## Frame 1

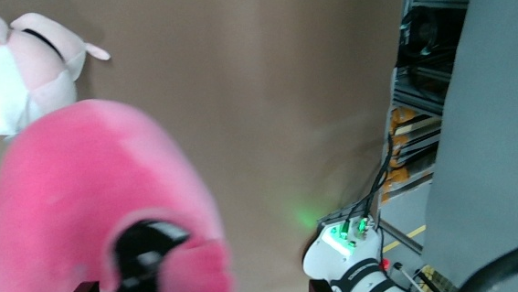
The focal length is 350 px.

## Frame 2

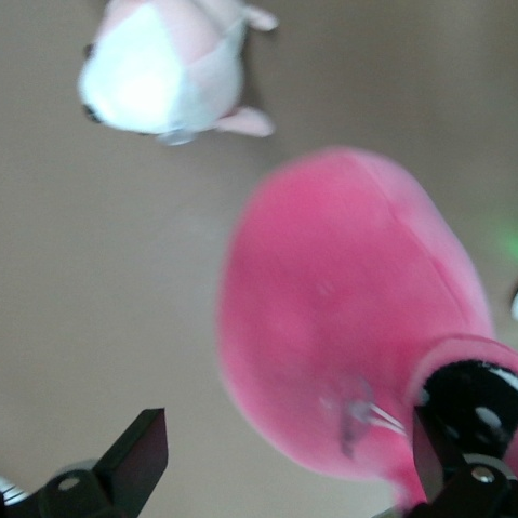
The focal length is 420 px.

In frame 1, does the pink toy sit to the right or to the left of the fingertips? Left
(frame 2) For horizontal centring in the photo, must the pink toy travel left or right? Left
